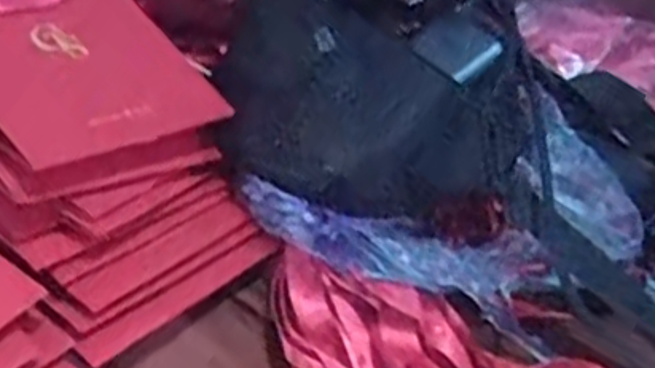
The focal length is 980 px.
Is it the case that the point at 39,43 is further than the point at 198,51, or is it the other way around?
the point at 198,51

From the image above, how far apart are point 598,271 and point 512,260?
51 millimetres

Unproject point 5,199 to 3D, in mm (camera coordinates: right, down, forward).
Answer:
(-169, 8, 523)

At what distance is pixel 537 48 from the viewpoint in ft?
2.06

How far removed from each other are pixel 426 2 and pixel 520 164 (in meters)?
0.11

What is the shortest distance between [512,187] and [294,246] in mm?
131

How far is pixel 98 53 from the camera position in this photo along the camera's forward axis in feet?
1.93

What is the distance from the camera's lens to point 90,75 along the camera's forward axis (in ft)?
1.88

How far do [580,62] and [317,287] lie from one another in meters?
0.22

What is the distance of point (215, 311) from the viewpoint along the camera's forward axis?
56.9 cm

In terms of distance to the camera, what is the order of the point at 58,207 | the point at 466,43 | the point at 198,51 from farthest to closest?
1. the point at 198,51
2. the point at 466,43
3. the point at 58,207

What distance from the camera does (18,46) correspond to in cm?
56.9

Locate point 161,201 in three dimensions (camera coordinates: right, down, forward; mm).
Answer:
(-95, 10, 567)

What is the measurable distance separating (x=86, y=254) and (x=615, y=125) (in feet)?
1.01

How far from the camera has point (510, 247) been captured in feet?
1.86

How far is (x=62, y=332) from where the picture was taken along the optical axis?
20.04 inches

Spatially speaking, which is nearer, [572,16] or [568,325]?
[568,325]

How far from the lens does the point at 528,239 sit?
0.56 m

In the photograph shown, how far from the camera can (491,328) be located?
56.3 centimetres

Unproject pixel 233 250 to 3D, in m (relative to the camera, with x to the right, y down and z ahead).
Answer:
(-0.054, 0.038, 0.568)

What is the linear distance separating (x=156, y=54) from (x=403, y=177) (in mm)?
170

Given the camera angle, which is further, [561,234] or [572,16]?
[572,16]

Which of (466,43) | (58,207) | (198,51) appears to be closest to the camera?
(58,207)
